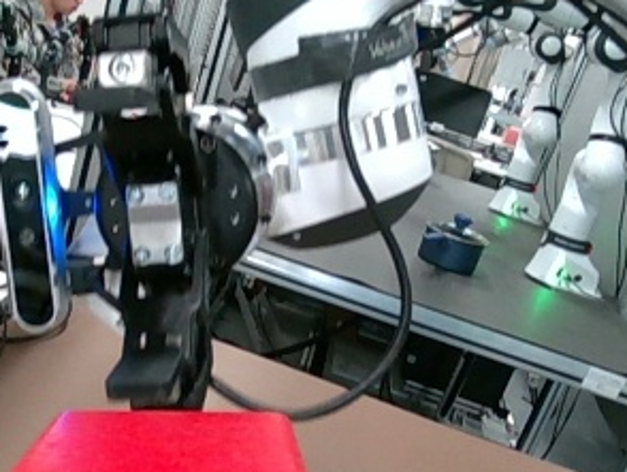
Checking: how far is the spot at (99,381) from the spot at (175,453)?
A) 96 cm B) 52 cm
A
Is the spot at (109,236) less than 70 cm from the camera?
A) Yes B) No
A
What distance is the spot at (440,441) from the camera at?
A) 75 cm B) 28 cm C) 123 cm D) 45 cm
C
